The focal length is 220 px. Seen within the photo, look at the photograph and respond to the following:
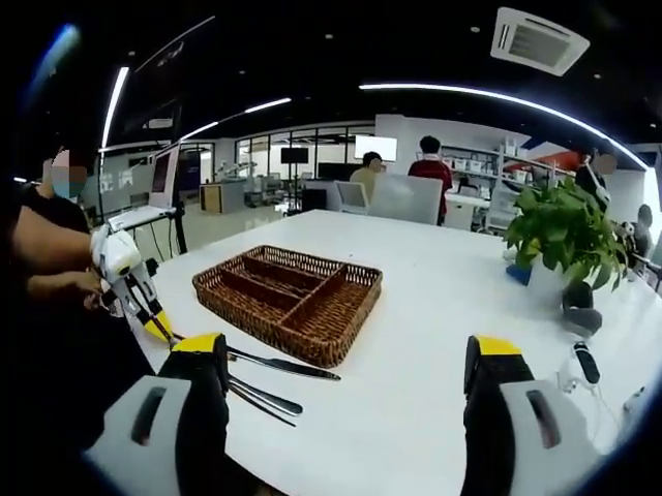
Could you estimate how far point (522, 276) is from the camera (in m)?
0.495

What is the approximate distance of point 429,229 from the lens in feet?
3.401

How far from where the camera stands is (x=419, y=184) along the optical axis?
1.203m

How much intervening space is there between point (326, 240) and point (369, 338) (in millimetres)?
520

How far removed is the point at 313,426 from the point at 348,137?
515.0 cm

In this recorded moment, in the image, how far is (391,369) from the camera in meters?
0.279

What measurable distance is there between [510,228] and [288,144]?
535.2 cm

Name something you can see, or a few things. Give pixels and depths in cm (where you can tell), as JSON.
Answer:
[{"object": "potted plant", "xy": [564, 233]}, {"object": "wicker tray", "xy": [290, 295], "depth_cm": 37.6}]

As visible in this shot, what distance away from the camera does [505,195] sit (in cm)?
193.4

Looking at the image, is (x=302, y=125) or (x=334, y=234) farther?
(x=302, y=125)

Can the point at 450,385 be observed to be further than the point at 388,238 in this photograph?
No

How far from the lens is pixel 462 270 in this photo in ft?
1.973

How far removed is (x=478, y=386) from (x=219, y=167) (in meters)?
5.933

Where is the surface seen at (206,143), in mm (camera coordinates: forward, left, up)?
(4530, 3628, 2634)

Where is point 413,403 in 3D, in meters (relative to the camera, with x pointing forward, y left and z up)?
(0.217, -0.091, -0.211)

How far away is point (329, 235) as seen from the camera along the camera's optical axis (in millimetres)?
880

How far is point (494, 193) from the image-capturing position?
200.8 cm
